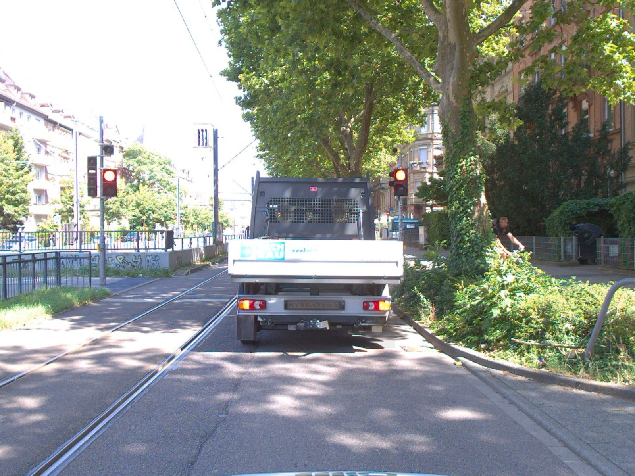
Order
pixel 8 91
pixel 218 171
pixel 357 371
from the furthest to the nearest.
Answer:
1. pixel 8 91
2. pixel 218 171
3. pixel 357 371

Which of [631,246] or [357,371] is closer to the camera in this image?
[357,371]

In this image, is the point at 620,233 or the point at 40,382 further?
the point at 620,233

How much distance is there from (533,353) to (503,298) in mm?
947

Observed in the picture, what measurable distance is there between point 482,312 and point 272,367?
9.85 ft

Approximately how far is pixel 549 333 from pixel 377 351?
2.12 m

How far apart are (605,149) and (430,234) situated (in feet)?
54.0

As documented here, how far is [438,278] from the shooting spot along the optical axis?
39.1 feet

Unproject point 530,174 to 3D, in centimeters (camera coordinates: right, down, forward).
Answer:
(867, -247, 2613)

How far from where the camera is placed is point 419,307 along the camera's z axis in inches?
437

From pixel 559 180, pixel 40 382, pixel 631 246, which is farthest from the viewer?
pixel 559 180

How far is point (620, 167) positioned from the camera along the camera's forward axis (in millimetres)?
26748

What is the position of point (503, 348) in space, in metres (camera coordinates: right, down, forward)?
(2.20, 1.24, 7.60)

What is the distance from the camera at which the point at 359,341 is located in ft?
29.3

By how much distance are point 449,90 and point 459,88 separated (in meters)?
0.28

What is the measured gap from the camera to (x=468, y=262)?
11.1 metres

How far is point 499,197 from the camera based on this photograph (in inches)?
1110

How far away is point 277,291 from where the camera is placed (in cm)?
851

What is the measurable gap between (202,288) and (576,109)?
25962 millimetres

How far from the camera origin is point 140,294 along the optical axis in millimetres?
15697

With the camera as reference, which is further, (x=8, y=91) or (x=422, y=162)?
(x=422, y=162)

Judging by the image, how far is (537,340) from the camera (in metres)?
7.11

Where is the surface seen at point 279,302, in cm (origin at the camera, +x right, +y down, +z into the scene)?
(-48, 77, 807)
